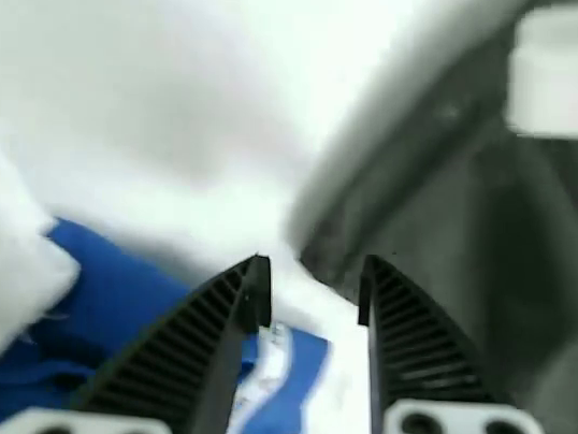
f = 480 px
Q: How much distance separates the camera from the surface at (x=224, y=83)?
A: It's 13.6 centimetres away.
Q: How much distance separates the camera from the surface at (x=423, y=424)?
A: It's 7.7 centimetres away.
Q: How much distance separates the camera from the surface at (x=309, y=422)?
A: It's 17.4 centimetres away.
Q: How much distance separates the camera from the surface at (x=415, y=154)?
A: It's 14.7 centimetres away.
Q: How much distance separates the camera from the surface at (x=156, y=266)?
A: It's 15.3 centimetres away.
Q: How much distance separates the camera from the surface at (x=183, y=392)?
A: It's 8.6 centimetres away.
